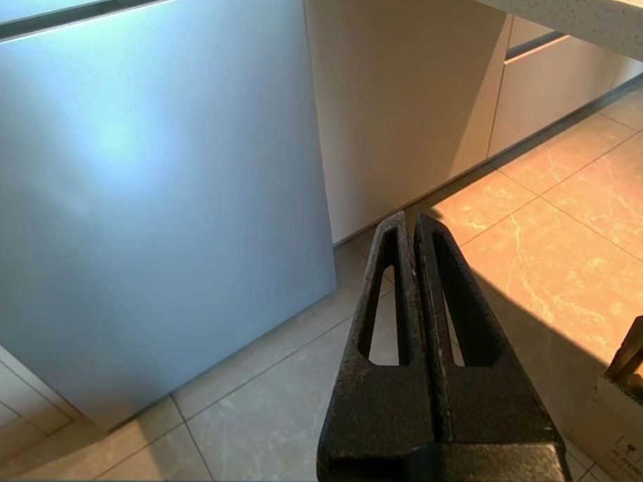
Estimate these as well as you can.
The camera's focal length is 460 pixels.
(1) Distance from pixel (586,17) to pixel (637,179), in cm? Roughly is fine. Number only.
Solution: 123
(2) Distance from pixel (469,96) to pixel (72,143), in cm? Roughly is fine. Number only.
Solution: 90
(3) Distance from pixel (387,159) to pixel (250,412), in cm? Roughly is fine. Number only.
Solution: 66
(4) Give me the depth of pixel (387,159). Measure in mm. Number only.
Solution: 1109
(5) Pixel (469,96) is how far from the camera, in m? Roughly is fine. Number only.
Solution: 1.15
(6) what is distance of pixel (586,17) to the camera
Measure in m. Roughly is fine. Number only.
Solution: 0.39
